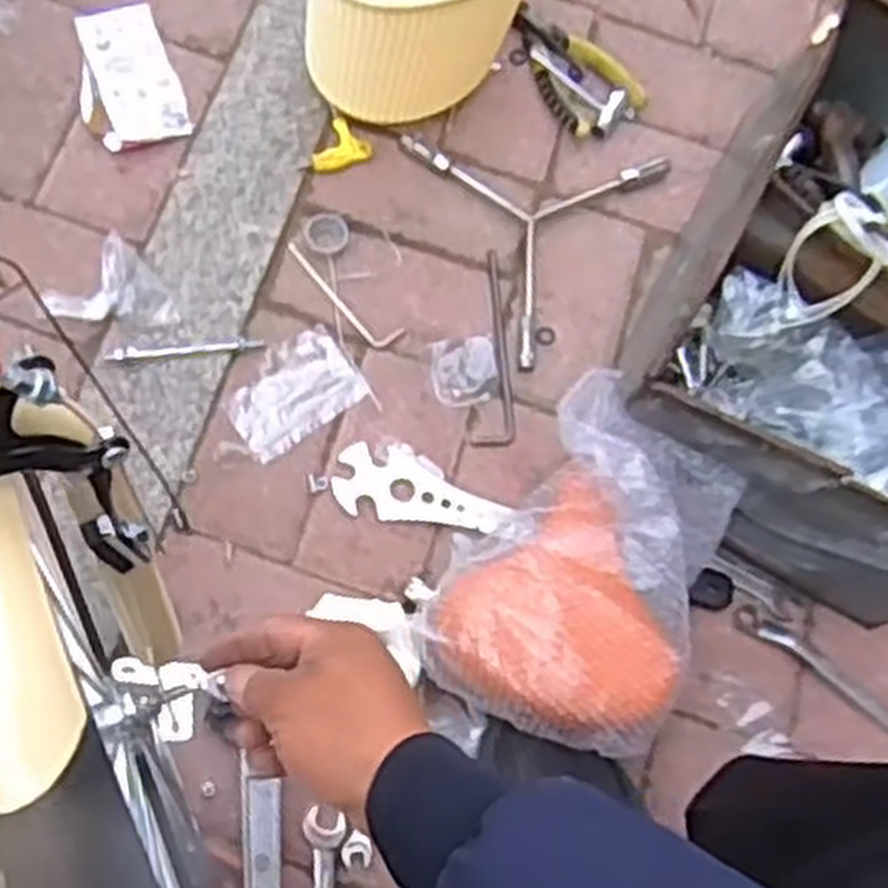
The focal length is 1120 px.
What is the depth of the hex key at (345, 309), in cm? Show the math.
Opposite edges: (288, 247), (397, 342)
Physical size across the view ≈ 12.1 cm
Size in the image = √((397 − 288)² + (342 − 247)²) = 145 px
Depth = focal length × physical size ÷ size in the image = 1120 × 12.1 ÷ 145 = 93.5 cm
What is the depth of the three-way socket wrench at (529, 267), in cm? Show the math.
Opposite edges: (413, 159), (669, 160)
Physical size across the view ≈ 22.2 cm
Size in the image = √((669 − 413)² + (160 − 159)²) = 256 px
Depth = focal length × physical size ÷ size in the image = 1120 × 22.2 ÷ 256 = 97.1 cm
